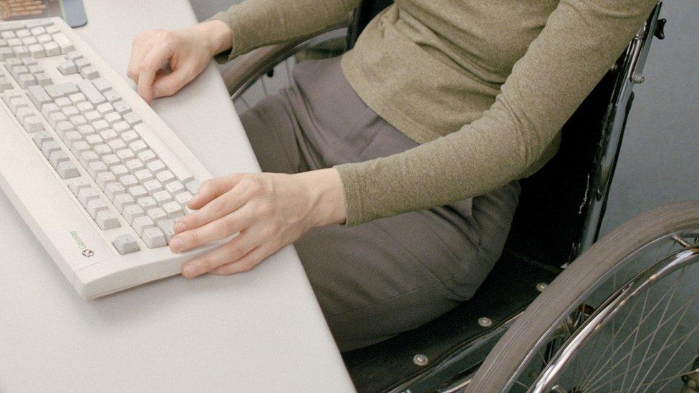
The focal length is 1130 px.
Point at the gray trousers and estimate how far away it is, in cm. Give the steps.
Location: (382, 249)
Edge pixels: (283, 90), (445, 311)
Apparent size = sqrt((445 - 283)^2 + (311 - 90)^2) = 274 px
Real size: about 34.4 cm
Distance = focal length * real size / apparent size = 1130 * 34.4 / 274 = 141.9 cm
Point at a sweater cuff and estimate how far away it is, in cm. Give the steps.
Location: (352, 193)
Edge pixels: (347, 164), (356, 224)
Apparent size = sqrt((356 - 347)^2 + (224 - 164)^2) = 61 px
Real size: about 6.7 cm
Distance = focal length * real size / apparent size = 1130 * 6.7 / 61 = 124.1 cm
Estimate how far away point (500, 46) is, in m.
1.394
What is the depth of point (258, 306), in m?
1.101
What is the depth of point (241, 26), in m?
1.510
